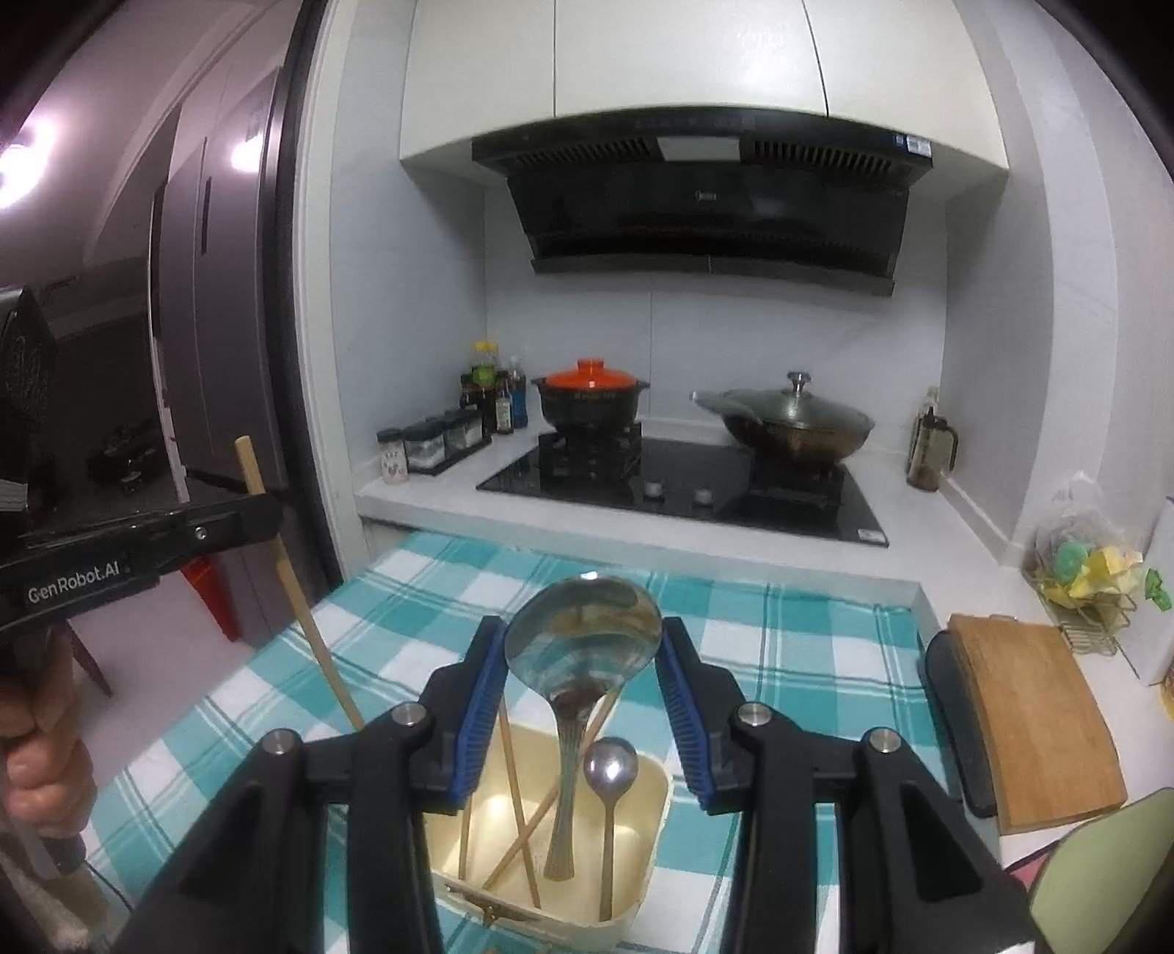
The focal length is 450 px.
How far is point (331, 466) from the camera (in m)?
0.777
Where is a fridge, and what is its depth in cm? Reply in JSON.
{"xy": [213, 330], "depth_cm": 78.8}
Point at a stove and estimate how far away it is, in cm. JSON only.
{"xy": [682, 478], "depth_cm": 87.3}
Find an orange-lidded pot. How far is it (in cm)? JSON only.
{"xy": [591, 396], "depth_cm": 85.4}
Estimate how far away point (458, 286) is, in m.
1.057
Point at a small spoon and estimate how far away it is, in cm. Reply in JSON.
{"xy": [613, 764], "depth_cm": 25.6}
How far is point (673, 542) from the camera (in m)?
0.659
